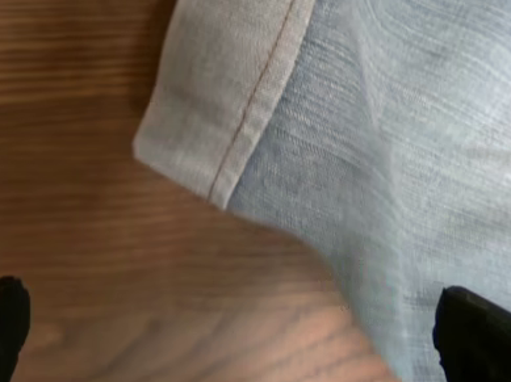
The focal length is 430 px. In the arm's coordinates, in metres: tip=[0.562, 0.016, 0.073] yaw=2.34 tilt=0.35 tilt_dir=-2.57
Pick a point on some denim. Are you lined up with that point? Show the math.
Denim: at (451, 164)
Going straight down, the gripper lands at: (219, 214)
Offset right in the image ≈ 0.094 m
Offset up in the image ≈ 0.021 m
Image right, in the arm's axes = (cos(yaw), sin(yaw)) = (cos(2.34), sin(2.34)) = (-0.696, 0.718)
Image up, in the arm's axes = (-sin(yaw), cos(yaw)) = (-0.718, -0.696)
Move = offset right × image right + offset up × image up = 0.094 × (-0.696, 0.718) + 0.021 × (-0.718, -0.696) = (-0.081, 0.053) m
Goal = tip + move = (0.562, 0.016) + (-0.081, 0.053) = (0.481, 0.069) m
Distance to move = √((-0.081)² + 0.053²) = 0.097 m
Lined up (within 0.02 m)? 0.097 ≥ 0.02, so no
